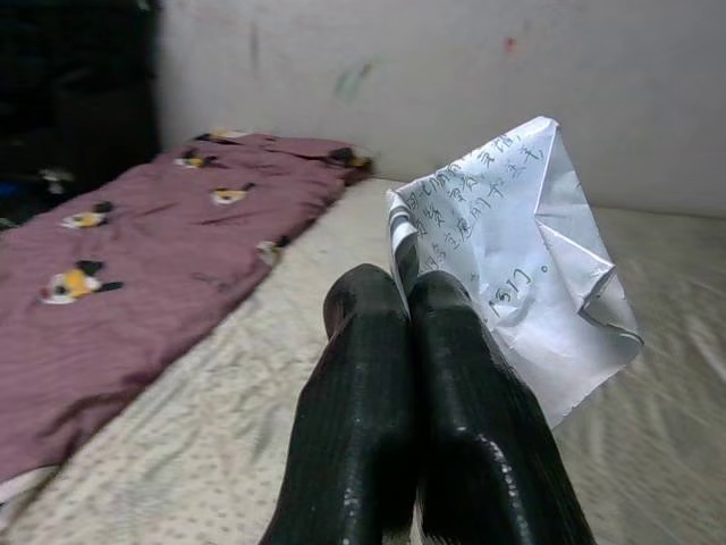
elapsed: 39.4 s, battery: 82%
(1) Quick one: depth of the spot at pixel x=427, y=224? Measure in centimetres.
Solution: 13.0 cm.
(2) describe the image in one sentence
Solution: A black two-fingered gripper is over a bed with a pale patterned sheet, with a crumpled sheet of handwritten paper at its fingertips and a purplish blanket off to the left.
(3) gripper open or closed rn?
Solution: Closed or nearly closed
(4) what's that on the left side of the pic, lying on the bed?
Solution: A mauve blanket with cartoon-like patches
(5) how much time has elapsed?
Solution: 39.4 s have elapsed.
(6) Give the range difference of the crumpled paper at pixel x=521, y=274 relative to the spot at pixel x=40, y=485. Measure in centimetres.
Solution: -37.6 cm.
